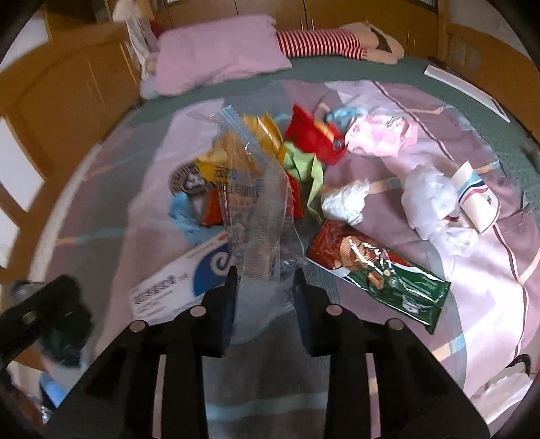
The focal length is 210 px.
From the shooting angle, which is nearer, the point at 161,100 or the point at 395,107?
the point at 395,107

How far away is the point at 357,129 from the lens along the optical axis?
0.236 m

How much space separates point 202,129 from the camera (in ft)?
1.228

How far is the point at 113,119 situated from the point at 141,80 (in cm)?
29.6

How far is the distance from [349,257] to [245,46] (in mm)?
779

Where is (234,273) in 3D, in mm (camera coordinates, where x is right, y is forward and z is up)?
(-18, 112, -30)

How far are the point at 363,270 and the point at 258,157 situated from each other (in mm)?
118

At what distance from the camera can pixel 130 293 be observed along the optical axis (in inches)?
7.53

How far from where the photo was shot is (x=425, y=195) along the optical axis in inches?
5.99

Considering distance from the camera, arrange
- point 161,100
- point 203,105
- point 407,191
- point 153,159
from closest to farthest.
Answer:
point 407,191 < point 153,159 < point 203,105 < point 161,100

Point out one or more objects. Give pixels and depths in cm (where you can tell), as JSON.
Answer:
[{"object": "white bag", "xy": [434, 205], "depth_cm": 14.7}, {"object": "clear plastic wrapper", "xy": [253, 202]}, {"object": "paper cup", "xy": [476, 195]}]

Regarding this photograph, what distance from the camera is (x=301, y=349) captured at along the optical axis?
0.143 m

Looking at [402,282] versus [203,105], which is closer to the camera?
[402,282]

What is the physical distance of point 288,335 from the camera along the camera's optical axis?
0.152 m

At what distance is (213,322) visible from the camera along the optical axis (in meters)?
0.073

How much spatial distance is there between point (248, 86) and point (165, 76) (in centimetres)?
33.5

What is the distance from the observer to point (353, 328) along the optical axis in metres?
0.066

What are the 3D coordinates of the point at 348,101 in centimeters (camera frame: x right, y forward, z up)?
(17.1, 36.4, 24.7)
